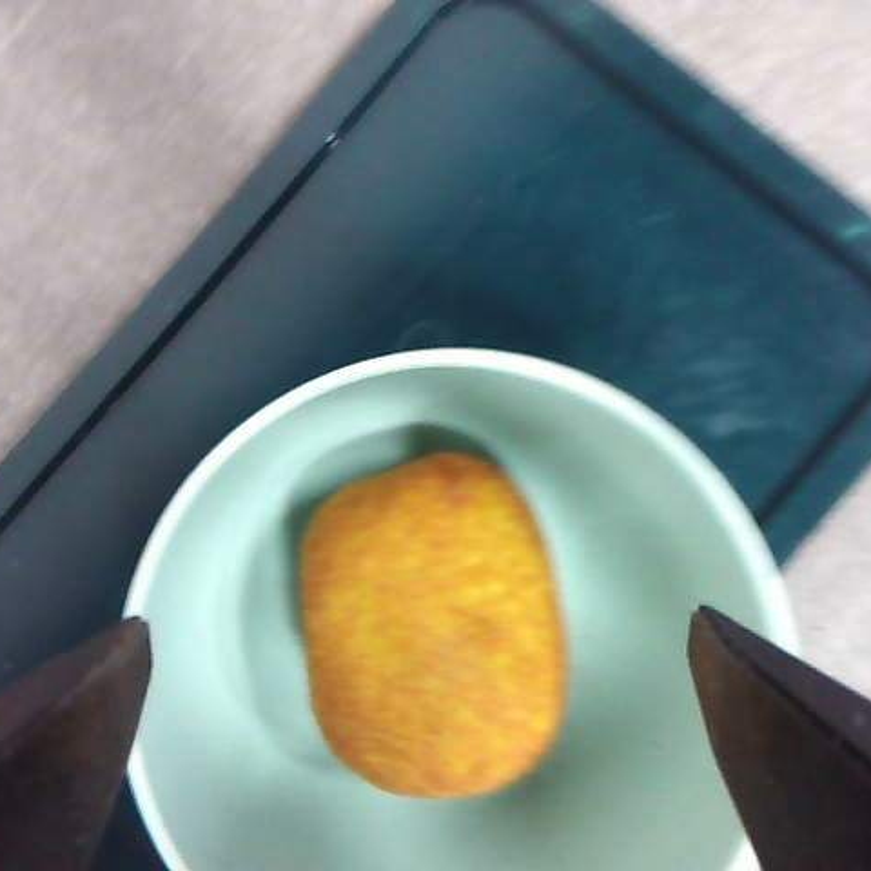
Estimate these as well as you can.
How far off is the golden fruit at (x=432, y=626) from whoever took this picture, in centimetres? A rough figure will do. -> 16 cm.
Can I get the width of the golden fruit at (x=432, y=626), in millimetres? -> 53 mm.
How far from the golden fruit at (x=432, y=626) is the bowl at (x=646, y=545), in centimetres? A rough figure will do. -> 5 cm.
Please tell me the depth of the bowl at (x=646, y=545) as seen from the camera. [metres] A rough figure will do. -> 0.17 m.
